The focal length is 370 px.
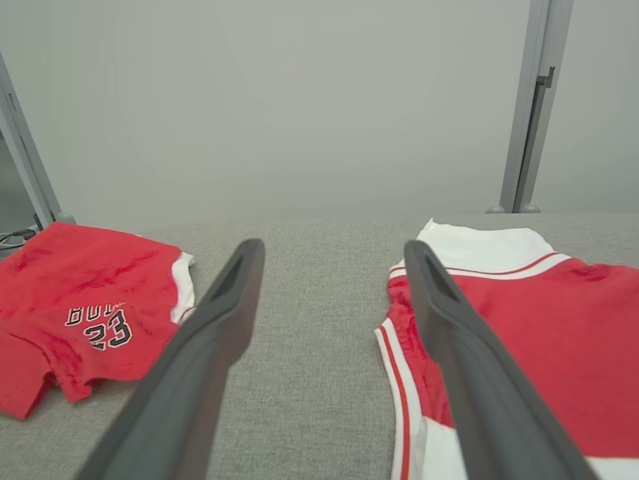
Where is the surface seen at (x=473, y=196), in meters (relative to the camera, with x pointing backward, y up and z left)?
(-0.721, 0.088, -0.315)

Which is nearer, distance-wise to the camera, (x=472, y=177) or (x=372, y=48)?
(x=372, y=48)

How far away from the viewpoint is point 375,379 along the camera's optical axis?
23.7cm

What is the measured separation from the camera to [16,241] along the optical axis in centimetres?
119.9

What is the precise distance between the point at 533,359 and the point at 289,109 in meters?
0.591

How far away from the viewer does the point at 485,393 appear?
63 mm

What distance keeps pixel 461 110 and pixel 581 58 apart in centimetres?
21.5

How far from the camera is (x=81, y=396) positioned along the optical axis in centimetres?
24.7

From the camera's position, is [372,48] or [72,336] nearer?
[72,336]

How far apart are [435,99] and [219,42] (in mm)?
398

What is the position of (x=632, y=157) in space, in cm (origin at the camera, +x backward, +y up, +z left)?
(-63.9, 15.8, -60.0)

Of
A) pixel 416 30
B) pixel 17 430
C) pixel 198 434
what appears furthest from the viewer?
pixel 416 30

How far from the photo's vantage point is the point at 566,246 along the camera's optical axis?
34.9 cm

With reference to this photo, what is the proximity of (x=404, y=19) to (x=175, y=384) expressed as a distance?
2.201 feet

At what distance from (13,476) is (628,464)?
0.331m

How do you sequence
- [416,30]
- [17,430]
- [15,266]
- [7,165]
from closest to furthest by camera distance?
[17,430], [15,266], [416,30], [7,165]

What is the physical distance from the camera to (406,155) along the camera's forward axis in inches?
27.42

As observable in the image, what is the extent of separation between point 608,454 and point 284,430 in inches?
6.91

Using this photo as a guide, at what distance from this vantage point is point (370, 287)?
1.047 ft

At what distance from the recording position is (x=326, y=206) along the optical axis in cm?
77.7

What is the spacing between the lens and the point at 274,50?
0.636 metres

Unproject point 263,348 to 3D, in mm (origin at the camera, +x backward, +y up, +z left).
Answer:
(-272, -80, 40)

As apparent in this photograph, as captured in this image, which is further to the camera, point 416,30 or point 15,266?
point 416,30
